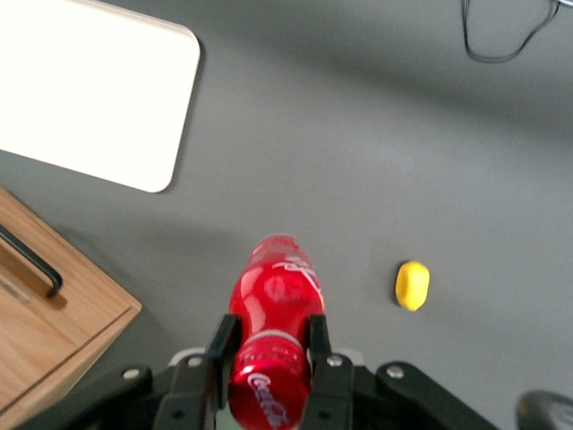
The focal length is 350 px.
- point (556, 107) observed depth: 22.3 inches
- the bottle at (276, 336) depth (from camera): 4.9 inches
- direct distance point (516, 171)–the bottle at (276, 336): 24.1 inches
- estimated depth of point (516, 171): 22.9 inches
- lens-to-point (558, 347) distance: 24.8 inches
- point (32, 155) depth value: 22.6 inches
- point (127, 247) z distance from camera: 23.6 inches
- point (329, 55) observed depth: 21.8 inches
